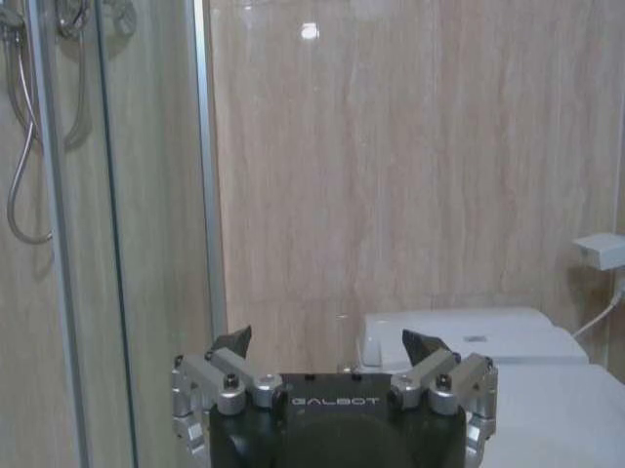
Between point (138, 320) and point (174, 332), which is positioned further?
point (174, 332)

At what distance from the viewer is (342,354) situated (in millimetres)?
833

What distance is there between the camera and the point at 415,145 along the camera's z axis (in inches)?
30.82

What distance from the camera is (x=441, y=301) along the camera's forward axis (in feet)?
2.67

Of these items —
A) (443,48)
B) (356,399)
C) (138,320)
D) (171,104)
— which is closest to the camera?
(356,399)

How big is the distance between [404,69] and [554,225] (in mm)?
475

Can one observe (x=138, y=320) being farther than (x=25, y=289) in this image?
No

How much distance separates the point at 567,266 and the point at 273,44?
2.784 feet

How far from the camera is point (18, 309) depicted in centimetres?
83.8

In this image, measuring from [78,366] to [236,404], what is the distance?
0.45 m

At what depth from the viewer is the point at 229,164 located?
81.1 centimetres

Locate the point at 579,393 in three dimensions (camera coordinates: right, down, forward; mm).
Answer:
(404, 177, 487)

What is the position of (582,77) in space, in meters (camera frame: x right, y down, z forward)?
(0.635, -0.294, 0.755)

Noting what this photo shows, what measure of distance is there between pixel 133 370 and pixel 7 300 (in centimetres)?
62.6

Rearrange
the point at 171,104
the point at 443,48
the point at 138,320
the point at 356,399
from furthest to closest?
the point at 443,48, the point at 171,104, the point at 138,320, the point at 356,399

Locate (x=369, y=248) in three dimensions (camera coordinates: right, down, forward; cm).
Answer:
(13.2, 1.5, 81.0)

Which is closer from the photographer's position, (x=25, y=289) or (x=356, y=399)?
(x=356, y=399)

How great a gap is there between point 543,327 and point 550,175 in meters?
0.32

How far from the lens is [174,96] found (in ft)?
2.28

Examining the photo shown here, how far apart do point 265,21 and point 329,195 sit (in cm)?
36.0

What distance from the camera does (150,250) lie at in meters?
0.59

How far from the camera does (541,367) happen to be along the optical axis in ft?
1.74

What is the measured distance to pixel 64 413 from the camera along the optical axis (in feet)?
2.81
